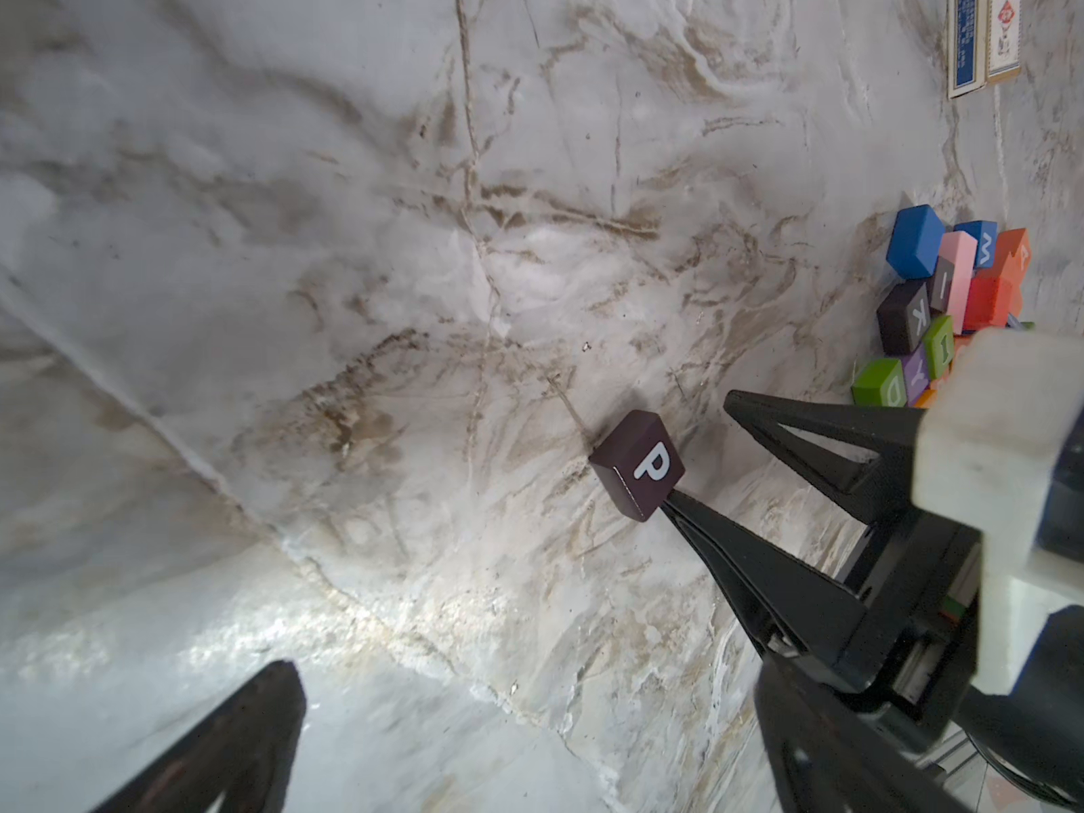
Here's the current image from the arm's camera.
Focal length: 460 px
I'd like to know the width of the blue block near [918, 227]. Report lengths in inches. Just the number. 1.1
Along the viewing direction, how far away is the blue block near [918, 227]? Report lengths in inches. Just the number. 10.5
